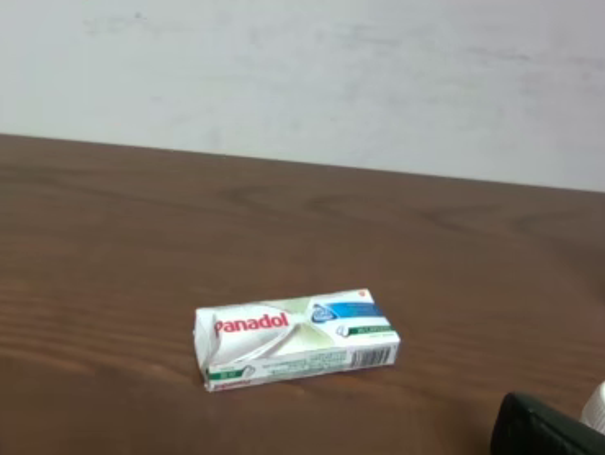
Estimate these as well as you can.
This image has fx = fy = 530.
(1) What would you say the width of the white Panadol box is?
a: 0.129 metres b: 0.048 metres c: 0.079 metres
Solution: b
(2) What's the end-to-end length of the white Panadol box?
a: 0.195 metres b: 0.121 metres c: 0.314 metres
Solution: b
